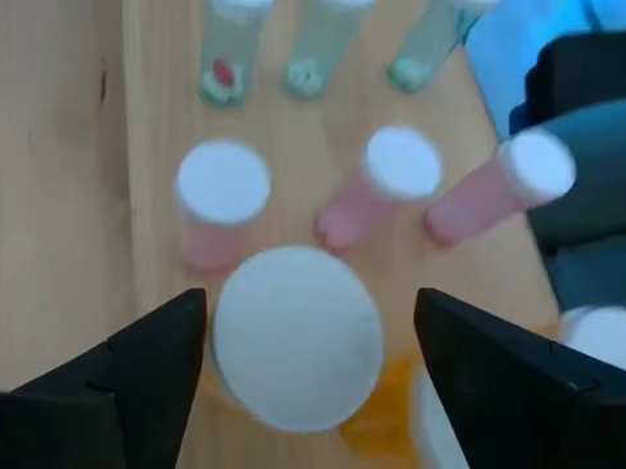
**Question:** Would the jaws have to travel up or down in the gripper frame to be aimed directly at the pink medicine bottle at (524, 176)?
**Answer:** up

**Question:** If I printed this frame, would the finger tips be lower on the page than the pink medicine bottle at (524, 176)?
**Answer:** yes

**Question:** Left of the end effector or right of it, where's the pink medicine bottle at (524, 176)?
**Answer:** right

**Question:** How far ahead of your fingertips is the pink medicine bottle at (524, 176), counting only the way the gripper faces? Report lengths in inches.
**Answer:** 1.9

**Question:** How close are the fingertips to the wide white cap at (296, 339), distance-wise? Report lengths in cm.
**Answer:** 1.0

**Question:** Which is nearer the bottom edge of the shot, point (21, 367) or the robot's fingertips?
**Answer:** point (21, 367)

